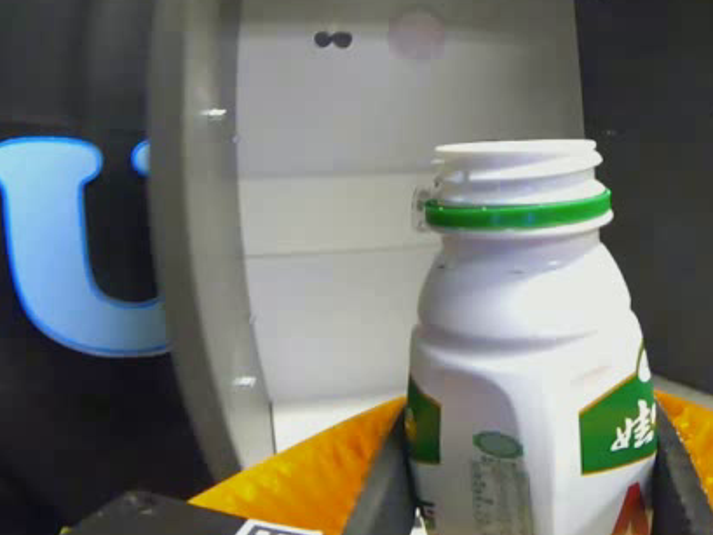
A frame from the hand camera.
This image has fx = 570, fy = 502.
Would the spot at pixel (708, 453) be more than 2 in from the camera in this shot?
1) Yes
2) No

1) Yes

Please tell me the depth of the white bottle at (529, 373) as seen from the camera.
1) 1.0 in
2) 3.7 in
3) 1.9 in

2) 3.7 in

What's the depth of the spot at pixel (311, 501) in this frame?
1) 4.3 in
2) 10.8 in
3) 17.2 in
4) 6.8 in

1) 4.3 in

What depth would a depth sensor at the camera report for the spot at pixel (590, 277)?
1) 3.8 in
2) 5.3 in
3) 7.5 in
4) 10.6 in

1) 3.8 in

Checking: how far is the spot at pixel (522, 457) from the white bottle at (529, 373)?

0.8 in

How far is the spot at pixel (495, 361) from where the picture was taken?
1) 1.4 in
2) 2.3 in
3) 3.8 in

3) 3.8 in

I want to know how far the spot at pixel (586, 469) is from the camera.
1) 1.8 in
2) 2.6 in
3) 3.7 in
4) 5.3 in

3) 3.7 in

